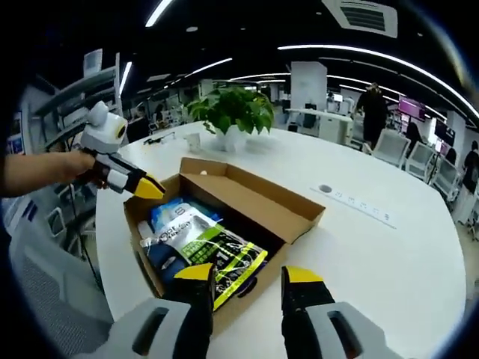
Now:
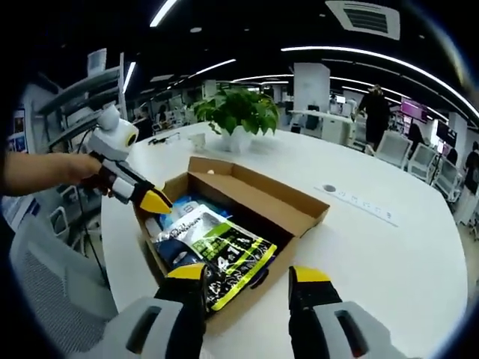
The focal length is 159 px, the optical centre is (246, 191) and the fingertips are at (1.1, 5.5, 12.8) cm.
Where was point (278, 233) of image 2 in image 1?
[270, 238]
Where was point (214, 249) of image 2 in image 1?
[202, 255]
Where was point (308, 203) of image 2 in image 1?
[303, 204]
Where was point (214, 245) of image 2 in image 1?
[203, 250]
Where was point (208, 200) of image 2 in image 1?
[199, 203]
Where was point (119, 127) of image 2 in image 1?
[108, 121]
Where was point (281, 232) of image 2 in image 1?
[272, 237]
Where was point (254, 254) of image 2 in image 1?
[244, 260]
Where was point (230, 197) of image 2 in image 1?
[221, 200]
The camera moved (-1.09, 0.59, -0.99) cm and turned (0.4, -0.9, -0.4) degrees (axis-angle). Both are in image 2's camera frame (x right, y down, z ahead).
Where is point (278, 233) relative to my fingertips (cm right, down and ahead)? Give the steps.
In image 1: (270, 238)
Lens distortion: small
With the camera's turn undone = (270, 238) rotated by (-0.4, 0.9, 0.4) degrees = (272, 240)
Parallax in y = 240 − 233 = 7 px, too small to triangulate
Depth by eye ≈ 21.0 cm
Right of the camera ≈ 4.4 cm
Down from the camera ≈ 5.8 cm
From the fingertips = (right, down, depth) − fingertips = (4.4, 5.8, 21.0) − (1.1, 5.5, 12.8) = (3.3, 0.3, 8.2) cm
Would closing now pinch that exact spot? no
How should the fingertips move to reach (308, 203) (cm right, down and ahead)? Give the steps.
In image 1: (303, 204)
Lens distortion: small
With the camera's turn undone = (303, 204) rotated by (-0.4, 0.9, 0.4) degrees = (306, 206)
Parallax in y = 206 − 203 = 3 px, too small to triangulate
Depth by eye ≈ 32.8 cm
Right of the camera ≈ 13.5 cm
Down from the camera ≈ 2.4 cm
From the fingertips = (right, down, depth) − fingertips = (13.5, 2.4, 32.8) − (1.1, 5.5, 12.8) = (12.4, -3.1, 20.0) cm
Would closing now pinch that exact spot? no
